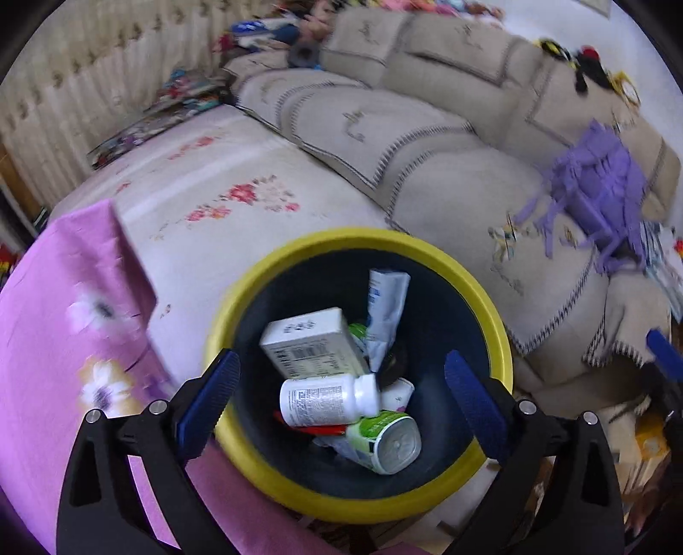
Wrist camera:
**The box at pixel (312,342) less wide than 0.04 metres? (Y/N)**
N

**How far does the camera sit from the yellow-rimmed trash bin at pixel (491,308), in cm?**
19.0 centimetres

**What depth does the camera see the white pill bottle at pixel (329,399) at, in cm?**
20.0 centimetres

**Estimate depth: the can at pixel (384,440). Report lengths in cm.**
17.9 centimetres

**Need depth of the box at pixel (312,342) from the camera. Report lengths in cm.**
20.6 centimetres

